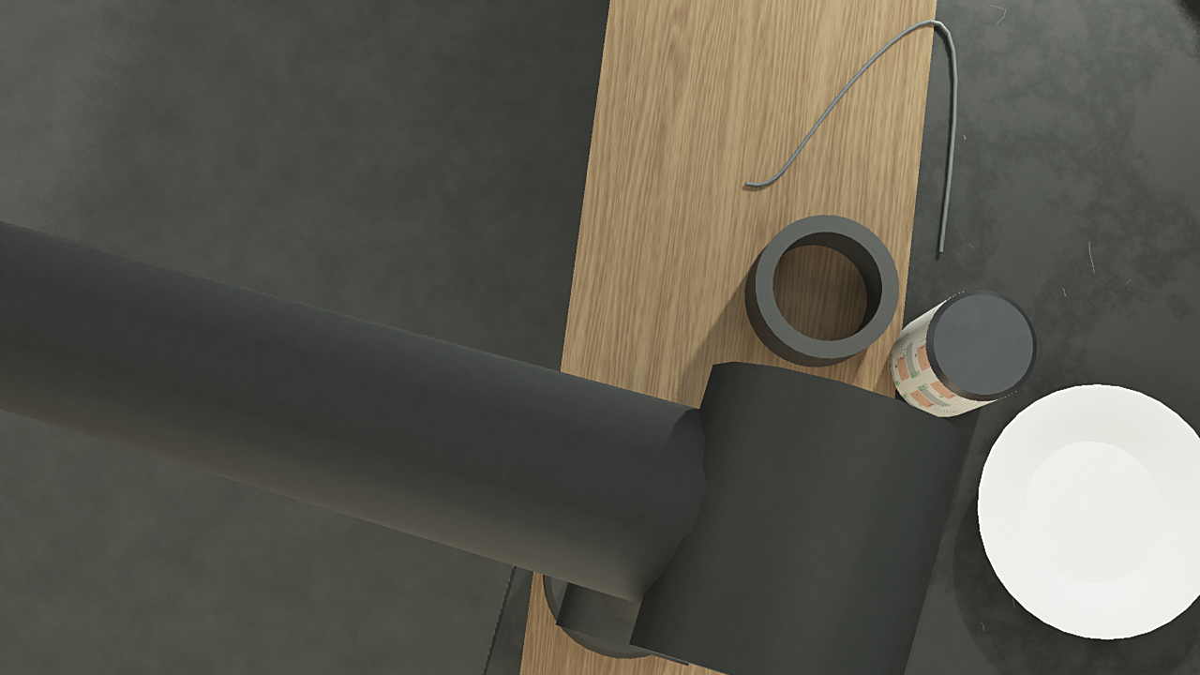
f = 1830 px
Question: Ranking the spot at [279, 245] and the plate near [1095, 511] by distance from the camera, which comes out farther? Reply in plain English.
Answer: Depth comparison of the spot at [279, 245] and the plate near [1095, 511]: the farther is the spot at [279, 245].

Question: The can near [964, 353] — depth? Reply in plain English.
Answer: The distance between the camera and the can near [964, 353] comes out to 119 cm.

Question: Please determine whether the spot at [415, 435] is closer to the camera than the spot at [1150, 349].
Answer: Yes.

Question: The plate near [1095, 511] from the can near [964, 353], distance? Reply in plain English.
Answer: The distance from the plate near [1095, 511] to the can near [964, 353] is 19 cm.

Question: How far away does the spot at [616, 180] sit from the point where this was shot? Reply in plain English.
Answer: The spot at [616, 180] sits 130 cm from the camera.

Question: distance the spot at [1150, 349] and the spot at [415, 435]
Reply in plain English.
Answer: Between the spot at [1150, 349] and the spot at [415, 435], the distance is 87 cm.

